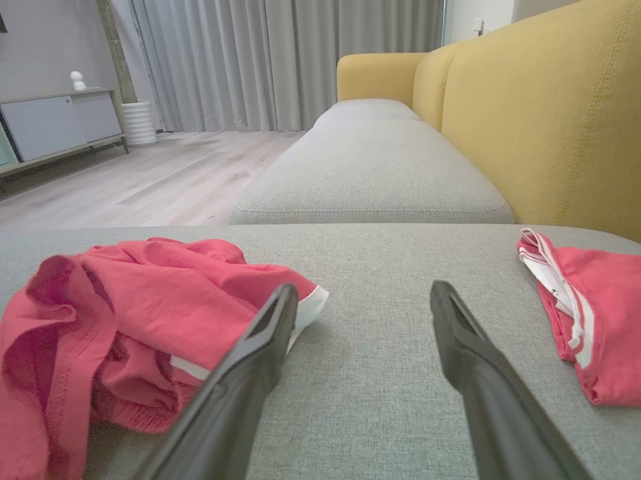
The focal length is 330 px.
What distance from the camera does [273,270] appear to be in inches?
8.15

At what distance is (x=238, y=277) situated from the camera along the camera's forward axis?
0.20 m

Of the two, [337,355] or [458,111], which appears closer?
[337,355]

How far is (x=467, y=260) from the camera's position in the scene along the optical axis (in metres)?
0.32

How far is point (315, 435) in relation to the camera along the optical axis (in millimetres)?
171

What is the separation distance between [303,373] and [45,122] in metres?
2.75

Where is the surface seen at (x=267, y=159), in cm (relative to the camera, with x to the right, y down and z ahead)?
(-38.4, -59.6, 254.8)

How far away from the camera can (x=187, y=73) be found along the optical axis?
363.4cm

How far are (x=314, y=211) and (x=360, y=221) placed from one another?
8.6 cm

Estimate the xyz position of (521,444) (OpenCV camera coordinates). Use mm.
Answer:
(36, 37, 52)

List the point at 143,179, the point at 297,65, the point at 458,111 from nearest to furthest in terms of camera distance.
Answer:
1. the point at 458,111
2. the point at 143,179
3. the point at 297,65

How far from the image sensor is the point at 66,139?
2.38 meters

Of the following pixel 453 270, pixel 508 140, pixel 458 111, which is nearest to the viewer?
pixel 453 270

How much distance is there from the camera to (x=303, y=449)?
6.51 inches

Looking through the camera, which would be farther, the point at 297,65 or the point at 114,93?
the point at 297,65

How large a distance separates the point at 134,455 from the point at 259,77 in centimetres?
382.8

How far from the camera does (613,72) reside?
41.8cm

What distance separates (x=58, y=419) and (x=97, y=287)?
0.07 metres

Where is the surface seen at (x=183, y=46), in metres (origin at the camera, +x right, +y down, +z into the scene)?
(-1.341, -1.909, 3.520)

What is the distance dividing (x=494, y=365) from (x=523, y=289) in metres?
0.25

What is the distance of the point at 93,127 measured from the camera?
2609mm

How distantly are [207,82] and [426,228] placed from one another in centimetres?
383.2

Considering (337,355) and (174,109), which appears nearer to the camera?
(337,355)
